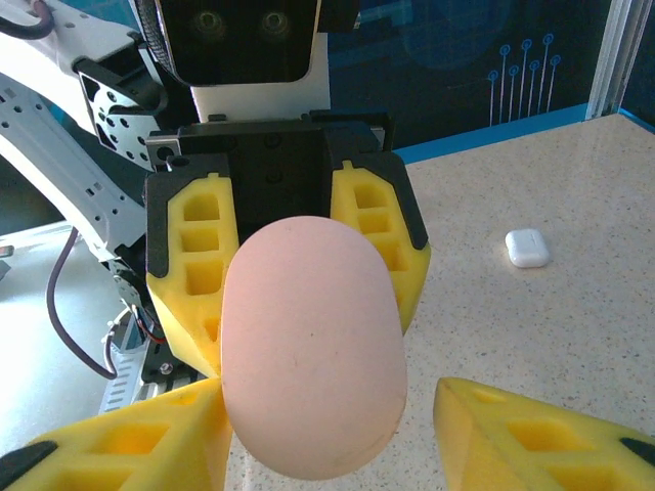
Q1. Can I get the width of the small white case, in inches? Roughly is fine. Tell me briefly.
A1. Looks like 2 in.

